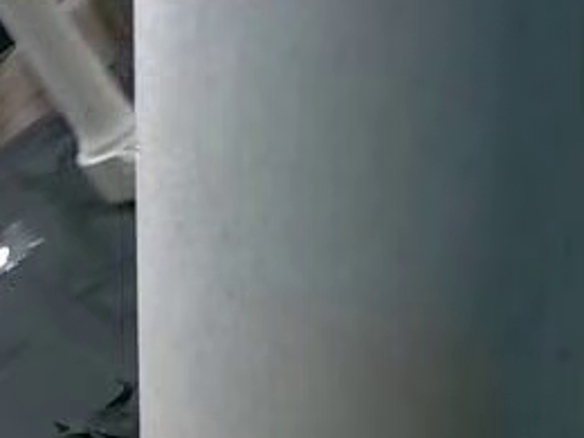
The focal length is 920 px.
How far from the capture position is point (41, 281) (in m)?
0.56

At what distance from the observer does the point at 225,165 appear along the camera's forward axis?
0.06 meters

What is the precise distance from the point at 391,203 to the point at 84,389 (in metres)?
0.40

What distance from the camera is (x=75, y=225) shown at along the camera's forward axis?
0.60 metres

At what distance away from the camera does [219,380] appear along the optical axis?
0.204ft

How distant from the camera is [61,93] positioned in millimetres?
566

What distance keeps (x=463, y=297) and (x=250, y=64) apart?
0.067 ft

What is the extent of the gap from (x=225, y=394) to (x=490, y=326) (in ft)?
0.06

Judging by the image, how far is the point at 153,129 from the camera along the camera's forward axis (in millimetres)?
67

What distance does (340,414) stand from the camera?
5.9cm

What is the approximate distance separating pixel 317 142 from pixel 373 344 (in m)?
0.01

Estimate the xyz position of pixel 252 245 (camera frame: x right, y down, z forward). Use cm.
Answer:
(-0.3, 0.2, 6.1)

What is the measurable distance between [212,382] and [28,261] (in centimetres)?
55.3

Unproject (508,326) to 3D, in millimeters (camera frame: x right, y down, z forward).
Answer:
(14, 7, 60)

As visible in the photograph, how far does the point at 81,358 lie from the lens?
1.511 ft

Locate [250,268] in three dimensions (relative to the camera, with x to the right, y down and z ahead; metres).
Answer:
(-0.003, 0.003, 0.061)

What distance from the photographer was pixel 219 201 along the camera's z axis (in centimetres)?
6.2
